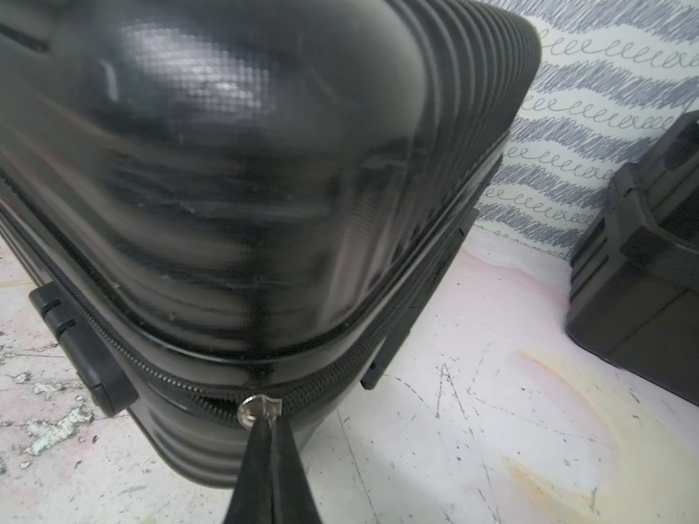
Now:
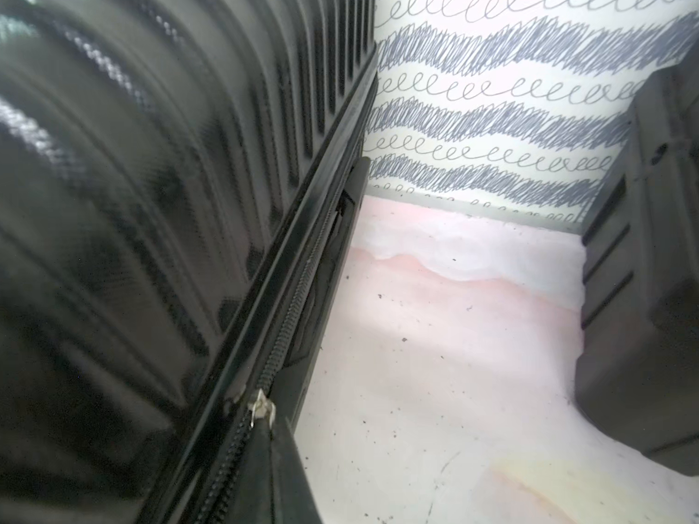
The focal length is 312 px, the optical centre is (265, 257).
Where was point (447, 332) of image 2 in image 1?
[486, 287]
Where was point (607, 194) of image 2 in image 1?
[590, 232]
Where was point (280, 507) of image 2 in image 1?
on the gripper
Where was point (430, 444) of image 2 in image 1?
[479, 333]
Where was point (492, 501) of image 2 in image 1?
[518, 363]
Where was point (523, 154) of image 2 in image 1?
[538, 203]
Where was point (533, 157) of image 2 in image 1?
[544, 206]
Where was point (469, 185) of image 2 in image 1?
[496, 218]
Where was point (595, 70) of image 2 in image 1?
[592, 157]
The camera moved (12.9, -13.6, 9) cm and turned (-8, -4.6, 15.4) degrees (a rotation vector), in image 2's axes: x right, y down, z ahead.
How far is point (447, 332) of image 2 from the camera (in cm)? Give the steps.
In image 1: (486, 287)
Lens distortion: small
Without the rotation = (486, 287) rotated by (8, 4.6, -15.4) degrees = (522, 177)
Shift in y = 177 - 332 = -155 px
Pixels from centre = 177 - 257 = -80 px
Depth = (focal length * move down - pixels from centre * move ahead) / shift = (312 * (-13.6) - (-80) * 9) / (-155) = (-4243.2 - (-720)) / (-155) = -3523.2 / (-155) = 22.7 cm
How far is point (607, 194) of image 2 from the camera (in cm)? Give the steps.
In image 1: (590, 232)
Lens distortion: small
Without the rotation = (590, 232) rotated by (8, 4.6, -15.4) degrees = (636, 81)
Shift in y = 81 - 194 = -113 px
Pixels from centre = 81 - 257 = -176 px
Depth = (focal length * move down - pixels from centre * move ahead) / shift = (312 * (-13.6) - (-176) * 9) / (-113) = (-4243.2 - (-1584)) / (-113) = -2659.2 / (-113) = 23.5 cm
